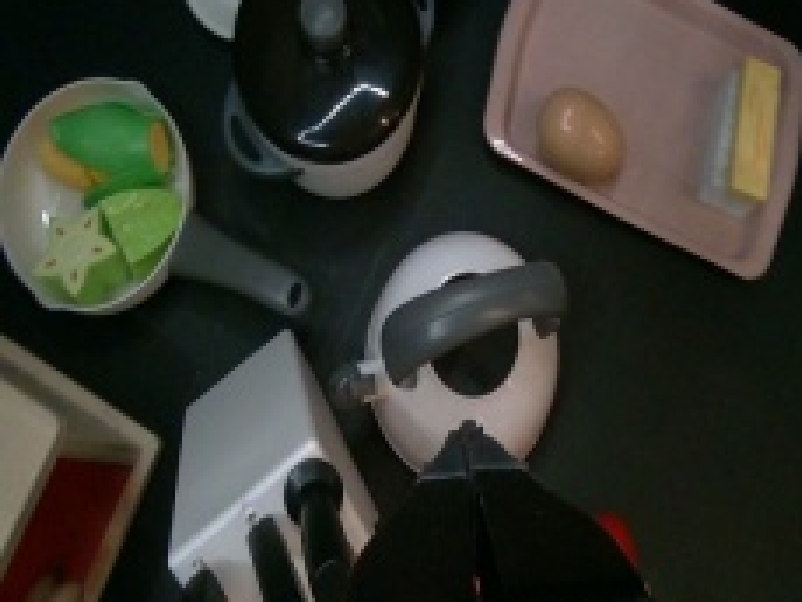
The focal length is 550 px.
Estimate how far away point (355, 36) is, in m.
0.34
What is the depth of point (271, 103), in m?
0.33
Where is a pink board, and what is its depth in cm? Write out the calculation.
Position in the image: (649, 64)
Edges: (501, 26), (795, 173)
Size in the image = √((795 - 501)² + (173 - 26)²) = 329 px
Actual size ≈ 23.3 cm
Depth = focal length · actual size / size in the image = 550 · 23.3 / 329 = 39.0 cm
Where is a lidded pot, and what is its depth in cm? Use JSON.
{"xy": [334, 64], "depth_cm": 33.4}
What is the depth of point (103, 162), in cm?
35.6
